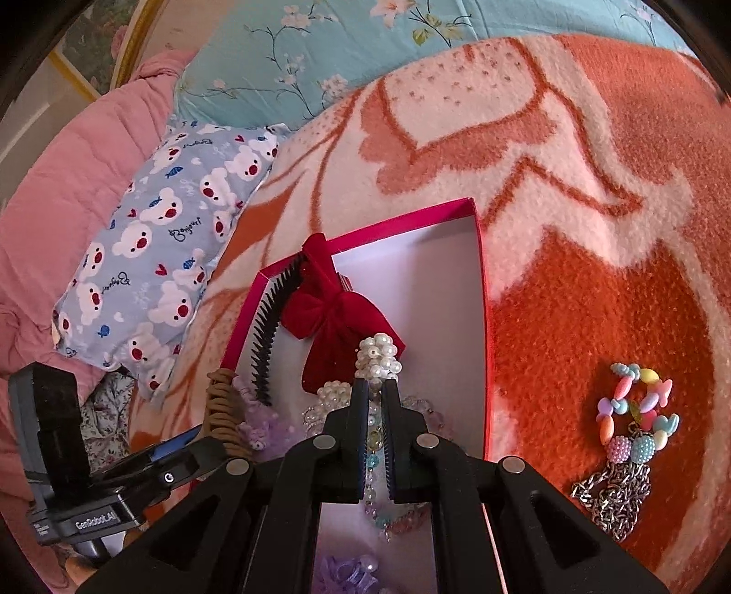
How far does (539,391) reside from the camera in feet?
0.387

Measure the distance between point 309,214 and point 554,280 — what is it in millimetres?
276

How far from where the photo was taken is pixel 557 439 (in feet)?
0.336

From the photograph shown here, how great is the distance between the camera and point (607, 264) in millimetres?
127

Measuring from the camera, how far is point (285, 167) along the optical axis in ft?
1.386

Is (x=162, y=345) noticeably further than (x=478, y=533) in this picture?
Yes

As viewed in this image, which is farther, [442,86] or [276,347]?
[442,86]

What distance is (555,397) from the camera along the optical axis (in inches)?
4.42

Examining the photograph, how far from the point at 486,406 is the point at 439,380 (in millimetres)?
43

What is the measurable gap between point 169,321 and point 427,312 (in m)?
0.390

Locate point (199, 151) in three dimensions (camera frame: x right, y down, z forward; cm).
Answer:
(-30.4, -29.1, 37.2)

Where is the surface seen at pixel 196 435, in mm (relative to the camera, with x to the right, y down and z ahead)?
(-137, 95, 177)

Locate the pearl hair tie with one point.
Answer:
(377, 359)

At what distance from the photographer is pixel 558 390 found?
0.370ft

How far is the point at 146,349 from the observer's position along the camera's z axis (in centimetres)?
32.6

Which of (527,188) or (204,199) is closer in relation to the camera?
(527,188)

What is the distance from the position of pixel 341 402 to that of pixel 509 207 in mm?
173

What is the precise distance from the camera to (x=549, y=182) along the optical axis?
16.7 centimetres
